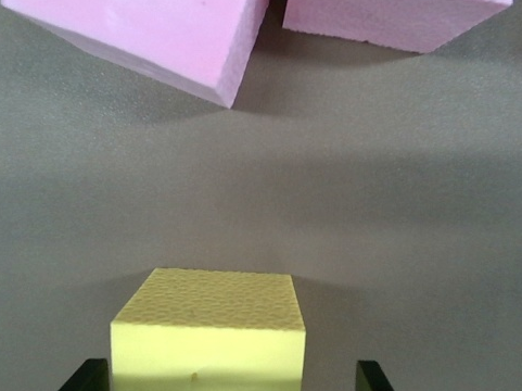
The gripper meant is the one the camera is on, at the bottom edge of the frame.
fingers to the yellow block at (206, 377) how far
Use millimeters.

Estimated at 36 millimetres.

